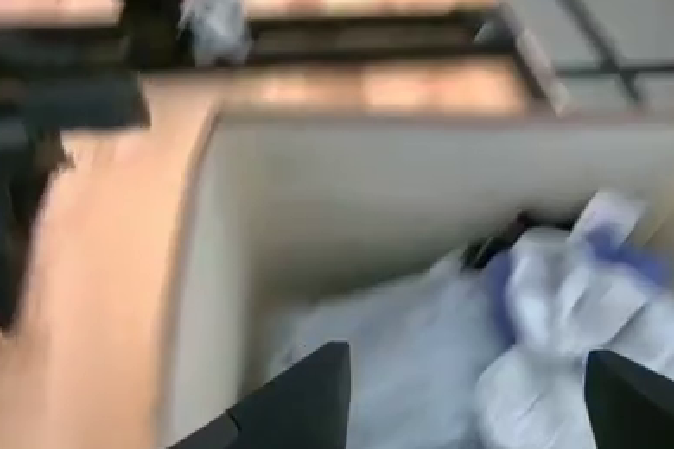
Input: Compute the distance along the gripper's forward axis from the finger tips to the box at pixel column 337, row 201.
Output: around 21.6 centimeters
Input: The grey garment at pixel column 413, row 325 sits on which side of the fingers, left or right?
Output: left
Input: In the photo, does the box at pixel column 337, row 201 appear to the left of the hand?
Output: yes
